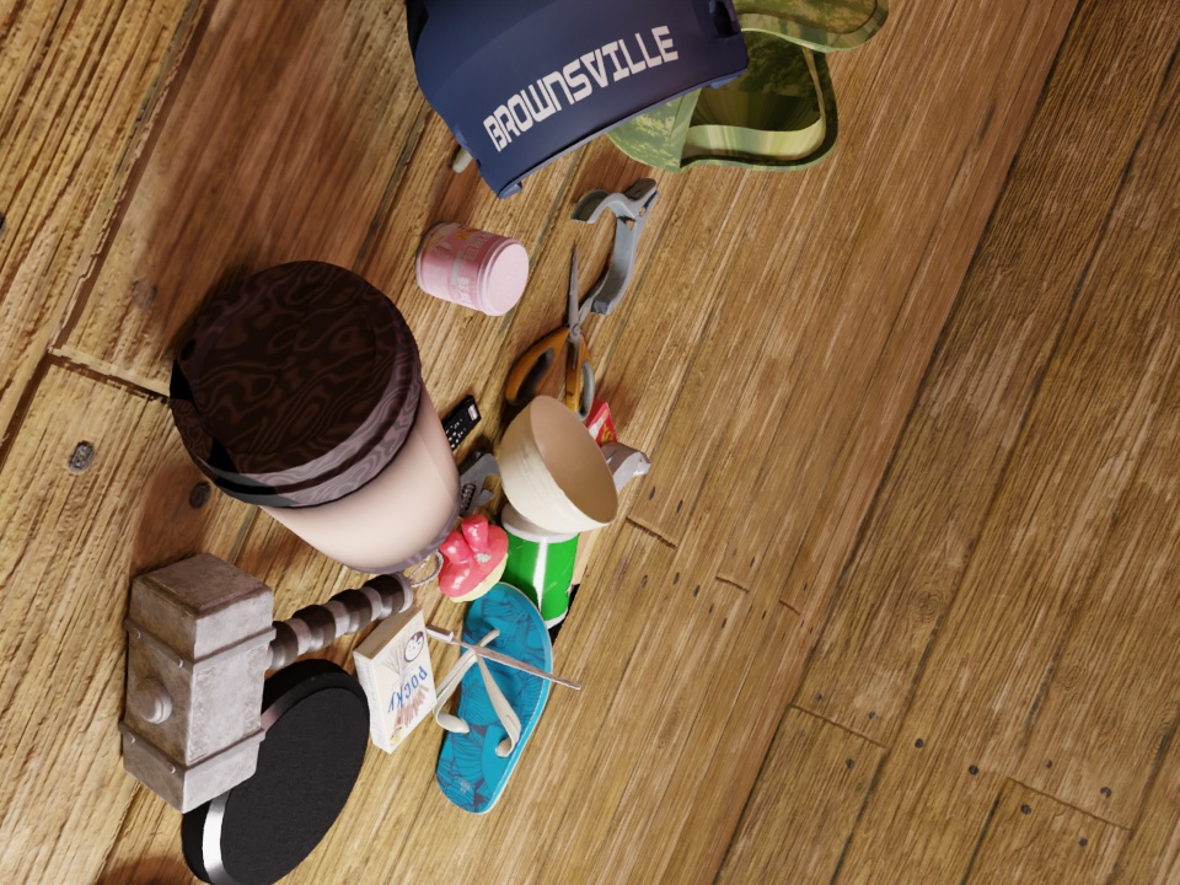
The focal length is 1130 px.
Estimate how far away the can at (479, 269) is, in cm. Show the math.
Edge pixels: (418, 250), (526, 285)
Physical size across the line of sight ≈ 9.8 cm
Size in the image = √((526 - 418)² + (285 - 250)²) = 114 px
Depth = focal length × physical size / size in the image = 1130 × 9.8 / 114 = 97.1 cm
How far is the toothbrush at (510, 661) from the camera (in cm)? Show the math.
Edge pixels: (427, 634), (580, 685)
Physical size across the line of sight ≈ 16.5 cm
Size in the image = √((580 - 427)² + (685 - 634)²) = 161 px
Depth = focal length × physical size / size in the image = 1130 × 16.5 / 161 = 115.8 cm
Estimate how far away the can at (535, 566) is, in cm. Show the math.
Edge pixels: (507, 504), (551, 629)
Physical size across the line of sight ≈ 14.7 cm
Size in the image = √((551 - 507)² + (629 - 504)²) = 133 px
Depth = focal length × physical size / size in the image = 1130 × 14.7 / 133 = 124.9 cm
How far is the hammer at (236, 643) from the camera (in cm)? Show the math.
Edge pixels: (399, 575), (176, 810)
Physical size across the line of sight ≈ 26.9 cm
Size in the image = √((399 - 176)² + (810 - 575)²) = 324 px
Depth = focal length × physical size / size in the image = 1130 × 26.9 / 324 = 93.8 cm
